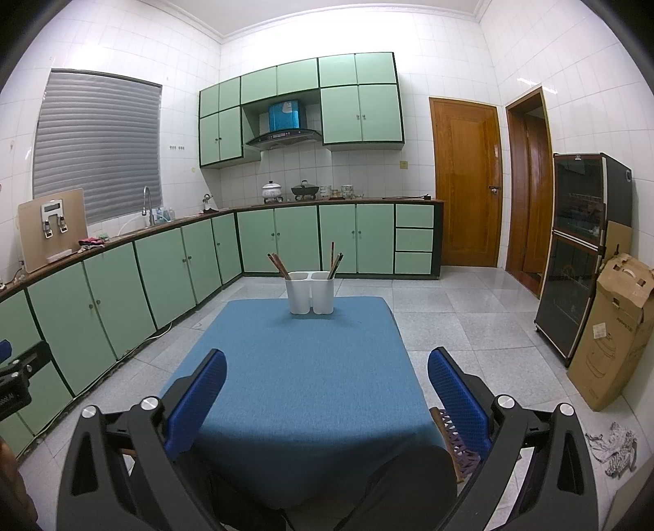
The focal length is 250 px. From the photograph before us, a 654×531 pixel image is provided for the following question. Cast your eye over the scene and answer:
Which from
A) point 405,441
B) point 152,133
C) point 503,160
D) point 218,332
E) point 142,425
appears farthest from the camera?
point 503,160

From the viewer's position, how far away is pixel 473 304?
1824mm

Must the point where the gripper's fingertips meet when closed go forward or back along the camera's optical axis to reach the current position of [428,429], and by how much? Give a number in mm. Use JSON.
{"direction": "forward", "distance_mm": 243}

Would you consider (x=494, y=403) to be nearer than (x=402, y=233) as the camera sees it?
Yes

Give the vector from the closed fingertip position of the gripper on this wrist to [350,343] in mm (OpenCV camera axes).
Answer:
(61, 134, 511)

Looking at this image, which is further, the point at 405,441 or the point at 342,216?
the point at 342,216

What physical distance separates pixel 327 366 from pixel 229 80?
10.387 feet

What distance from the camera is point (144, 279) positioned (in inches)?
55.85

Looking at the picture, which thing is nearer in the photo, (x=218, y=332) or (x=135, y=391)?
(x=218, y=332)

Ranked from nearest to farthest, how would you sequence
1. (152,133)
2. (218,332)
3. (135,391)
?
1. (218,332)
2. (135,391)
3. (152,133)

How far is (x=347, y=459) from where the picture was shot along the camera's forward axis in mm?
362

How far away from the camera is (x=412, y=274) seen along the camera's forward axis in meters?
2.38

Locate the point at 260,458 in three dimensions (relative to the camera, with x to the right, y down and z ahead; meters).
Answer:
(-0.125, 0.341, 0.373)

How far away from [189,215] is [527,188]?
12.971ft

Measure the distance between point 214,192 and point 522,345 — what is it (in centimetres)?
356.2

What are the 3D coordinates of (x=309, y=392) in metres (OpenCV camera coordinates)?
(-0.036, 0.236, 0.478)

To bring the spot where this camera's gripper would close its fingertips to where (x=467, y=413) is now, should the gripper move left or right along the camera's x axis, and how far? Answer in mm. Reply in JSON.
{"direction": "right", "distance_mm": 50}

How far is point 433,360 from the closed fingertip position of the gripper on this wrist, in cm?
5.4

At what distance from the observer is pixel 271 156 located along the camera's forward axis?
2779 millimetres

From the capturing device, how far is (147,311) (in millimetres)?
1443

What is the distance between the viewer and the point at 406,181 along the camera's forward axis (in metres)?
2.58

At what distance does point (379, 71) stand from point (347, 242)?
1.82 metres

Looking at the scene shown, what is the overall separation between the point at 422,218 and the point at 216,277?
6.685ft

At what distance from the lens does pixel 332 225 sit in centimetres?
238.0

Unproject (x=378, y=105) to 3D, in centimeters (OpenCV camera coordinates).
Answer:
(49.3, -164.7, 195.3)

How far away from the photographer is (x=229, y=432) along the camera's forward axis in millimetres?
376

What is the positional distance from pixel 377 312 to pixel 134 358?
1604mm
